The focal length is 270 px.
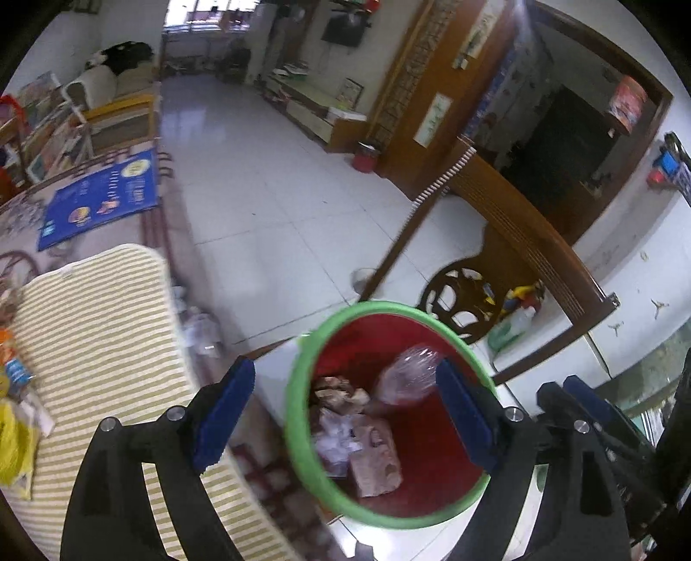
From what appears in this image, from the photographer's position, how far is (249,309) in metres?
1.123

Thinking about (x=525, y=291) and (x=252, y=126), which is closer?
(x=525, y=291)

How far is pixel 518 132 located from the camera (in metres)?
2.249

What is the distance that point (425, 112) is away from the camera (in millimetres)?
1728

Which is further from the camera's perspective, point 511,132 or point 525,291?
point 511,132

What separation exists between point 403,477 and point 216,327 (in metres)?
0.319

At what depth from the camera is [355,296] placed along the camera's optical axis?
136.4 centimetres

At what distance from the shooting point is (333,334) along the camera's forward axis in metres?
0.247

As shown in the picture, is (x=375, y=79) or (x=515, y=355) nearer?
(x=515, y=355)

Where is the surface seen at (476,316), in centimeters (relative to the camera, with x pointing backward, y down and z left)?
(-48.2, 5.1, -25.9)

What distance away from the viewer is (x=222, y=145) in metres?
1.875

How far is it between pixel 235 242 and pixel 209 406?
1.381 metres

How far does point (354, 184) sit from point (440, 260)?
36.29 inches

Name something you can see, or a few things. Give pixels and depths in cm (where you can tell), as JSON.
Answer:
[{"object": "clear plastic bottle", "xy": [406, 380]}, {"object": "green-striped cloth", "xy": [99, 345]}, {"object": "crumpled newspaper ball", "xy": [337, 436], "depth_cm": 32.6}, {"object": "blue book", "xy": [99, 199]}]

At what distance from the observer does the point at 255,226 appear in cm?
142.5

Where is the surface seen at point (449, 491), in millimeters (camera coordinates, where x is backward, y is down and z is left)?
(-218, 226, -117)

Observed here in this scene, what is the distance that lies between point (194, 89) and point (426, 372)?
15.647ft

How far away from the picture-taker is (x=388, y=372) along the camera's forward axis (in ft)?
1.121
